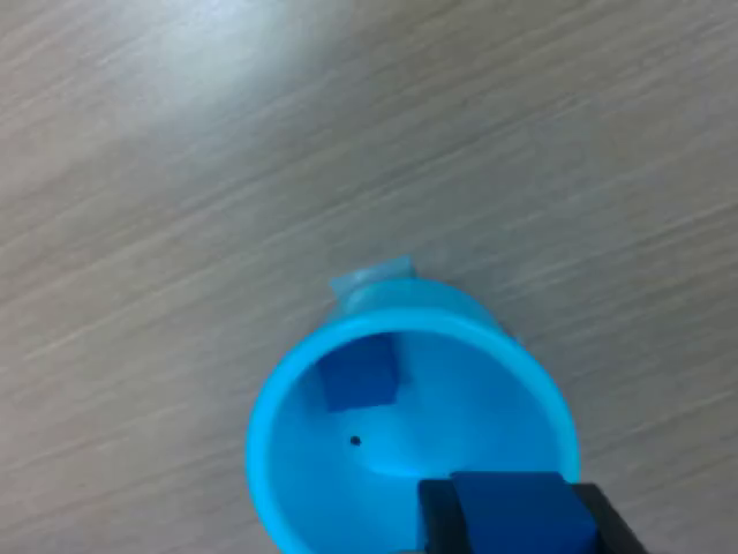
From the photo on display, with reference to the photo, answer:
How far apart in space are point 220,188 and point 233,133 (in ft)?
0.071

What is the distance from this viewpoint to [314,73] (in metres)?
0.259

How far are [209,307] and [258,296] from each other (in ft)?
0.068

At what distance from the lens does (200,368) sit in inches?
11.40

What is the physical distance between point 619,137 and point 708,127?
3.1 centimetres

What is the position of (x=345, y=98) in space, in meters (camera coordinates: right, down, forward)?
(-0.008, -0.067, 0.260)

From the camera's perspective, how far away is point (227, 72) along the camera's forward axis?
260 millimetres

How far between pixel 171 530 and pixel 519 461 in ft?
0.517

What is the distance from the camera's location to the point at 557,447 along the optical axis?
0.211 metres

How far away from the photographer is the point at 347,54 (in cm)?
25.6

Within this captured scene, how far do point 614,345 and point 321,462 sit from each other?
0.122 m

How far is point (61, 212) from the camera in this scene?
27.7 cm

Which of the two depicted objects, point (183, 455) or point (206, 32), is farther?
point (183, 455)

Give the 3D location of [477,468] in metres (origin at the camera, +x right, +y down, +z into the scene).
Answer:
(0.043, 0.074, 0.276)

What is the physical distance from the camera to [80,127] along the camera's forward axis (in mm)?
269

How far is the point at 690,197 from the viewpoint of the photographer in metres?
0.261

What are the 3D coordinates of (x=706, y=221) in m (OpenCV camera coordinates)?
(0.125, -0.022, 0.263)

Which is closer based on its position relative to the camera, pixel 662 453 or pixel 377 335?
pixel 377 335

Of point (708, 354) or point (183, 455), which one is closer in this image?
point (708, 354)

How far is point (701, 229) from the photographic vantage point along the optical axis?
0.865 feet

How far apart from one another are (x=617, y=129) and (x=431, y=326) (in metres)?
0.109
